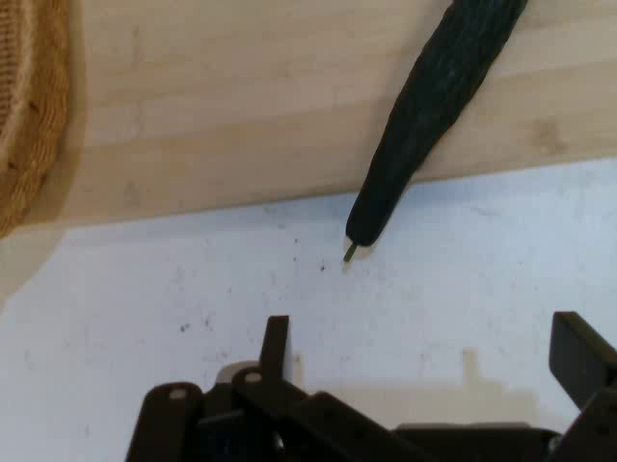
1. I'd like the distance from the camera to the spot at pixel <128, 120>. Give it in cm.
38.0
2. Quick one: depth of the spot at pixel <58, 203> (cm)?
38.7
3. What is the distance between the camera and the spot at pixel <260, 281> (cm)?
35.1
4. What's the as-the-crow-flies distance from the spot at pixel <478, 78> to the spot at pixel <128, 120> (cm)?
21.9
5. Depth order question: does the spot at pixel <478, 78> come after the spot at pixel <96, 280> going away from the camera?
No.
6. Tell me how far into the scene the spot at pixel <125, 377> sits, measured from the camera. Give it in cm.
36.4
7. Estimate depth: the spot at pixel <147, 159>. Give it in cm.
37.4
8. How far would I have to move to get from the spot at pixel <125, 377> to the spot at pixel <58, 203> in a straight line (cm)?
12.3
